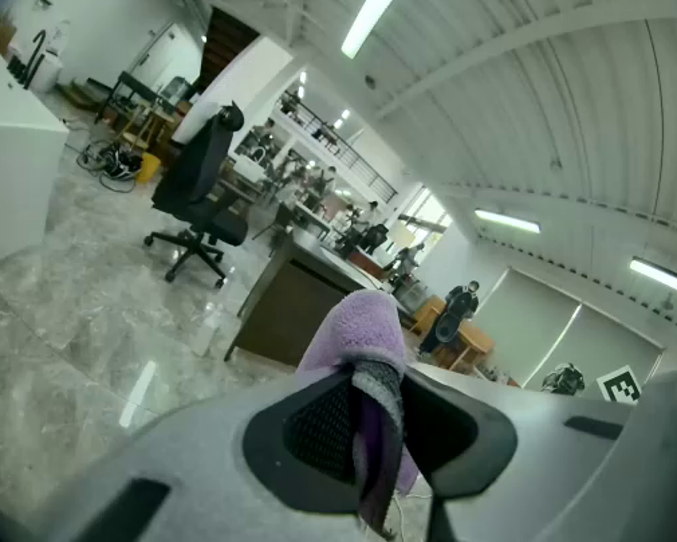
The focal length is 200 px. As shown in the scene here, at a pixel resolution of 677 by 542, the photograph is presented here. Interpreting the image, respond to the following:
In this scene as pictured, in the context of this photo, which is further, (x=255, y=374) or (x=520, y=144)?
(x=520, y=144)

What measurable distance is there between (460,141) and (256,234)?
3346 mm

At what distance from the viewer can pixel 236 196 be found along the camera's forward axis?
1133 millimetres

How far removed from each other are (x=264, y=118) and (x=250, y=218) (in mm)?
3217

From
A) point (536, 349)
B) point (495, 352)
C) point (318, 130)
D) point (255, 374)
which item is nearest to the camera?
point (255, 374)

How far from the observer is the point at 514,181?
2.067 meters

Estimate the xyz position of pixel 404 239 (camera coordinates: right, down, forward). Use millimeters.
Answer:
(2069, -1002, 6152)

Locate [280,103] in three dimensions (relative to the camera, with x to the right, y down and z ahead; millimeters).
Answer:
(-2464, -6453, 6569)

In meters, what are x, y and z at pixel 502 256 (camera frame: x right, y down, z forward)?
(3.824, -0.311, 3.866)

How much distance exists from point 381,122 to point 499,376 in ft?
16.741

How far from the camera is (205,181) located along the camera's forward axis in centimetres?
122.8

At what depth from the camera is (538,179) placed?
165.7cm

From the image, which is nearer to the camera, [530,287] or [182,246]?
[182,246]

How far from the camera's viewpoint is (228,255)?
201.6cm

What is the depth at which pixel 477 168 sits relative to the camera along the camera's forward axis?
246.8cm

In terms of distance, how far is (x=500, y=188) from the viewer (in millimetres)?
2412

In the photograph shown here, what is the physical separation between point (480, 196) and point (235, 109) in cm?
358.1

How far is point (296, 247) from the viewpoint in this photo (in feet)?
2.913

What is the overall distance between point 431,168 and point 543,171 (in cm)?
229.7

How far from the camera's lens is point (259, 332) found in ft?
3.328

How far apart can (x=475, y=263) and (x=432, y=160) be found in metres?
2.847

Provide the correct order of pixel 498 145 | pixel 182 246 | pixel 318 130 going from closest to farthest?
pixel 182 246, pixel 498 145, pixel 318 130

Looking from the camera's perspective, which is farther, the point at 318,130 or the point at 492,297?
the point at 318,130
